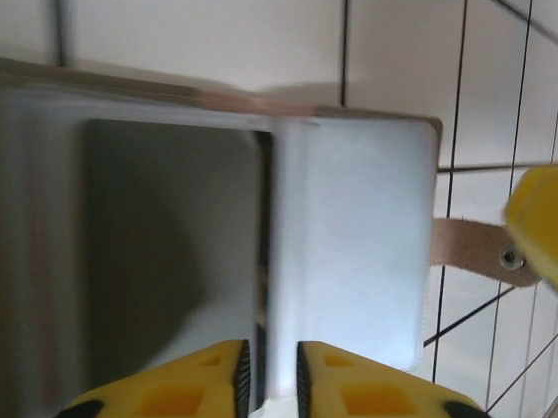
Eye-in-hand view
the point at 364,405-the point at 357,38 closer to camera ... The point at 364,405.
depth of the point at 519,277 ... 14.9 cm.
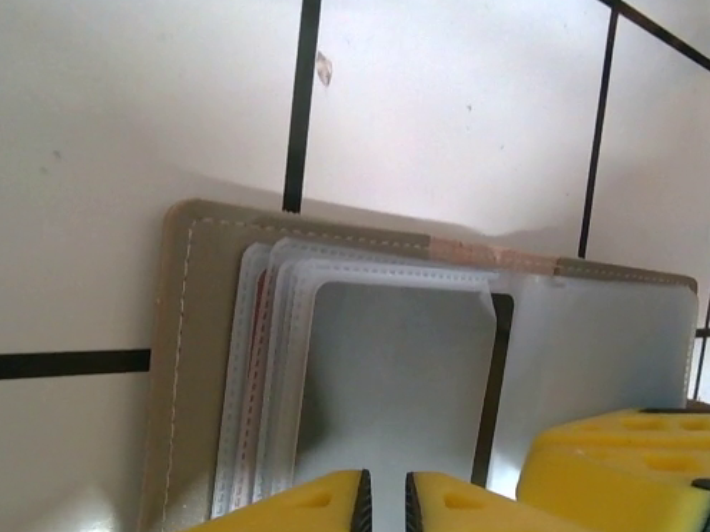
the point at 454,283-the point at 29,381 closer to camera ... The point at 29,381.
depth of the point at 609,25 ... 16.3 cm.
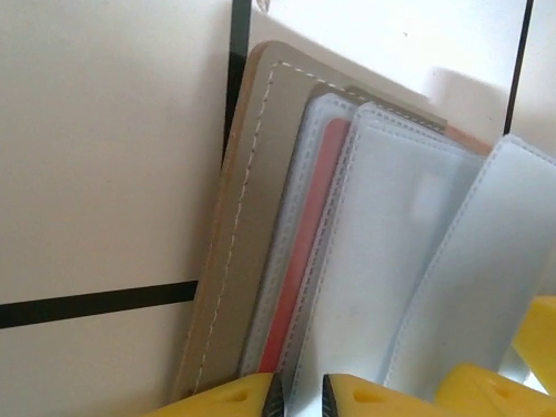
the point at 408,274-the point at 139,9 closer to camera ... The point at 139,9.
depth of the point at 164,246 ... 8.0 cm.
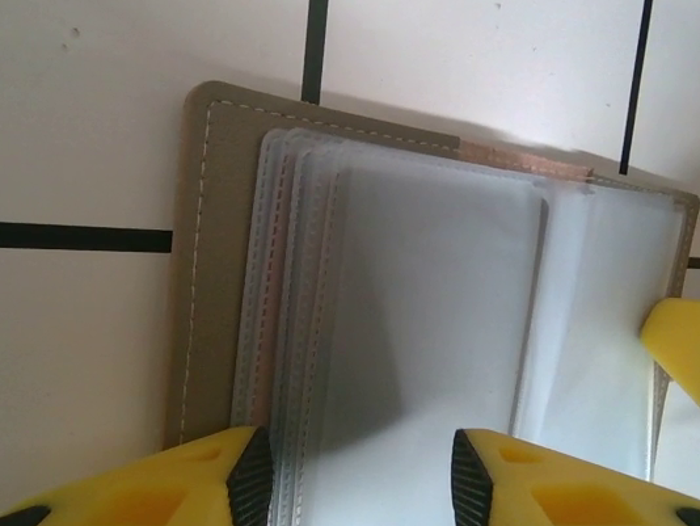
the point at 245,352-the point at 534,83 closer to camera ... The point at 245,352.
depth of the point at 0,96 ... 7.6 cm.
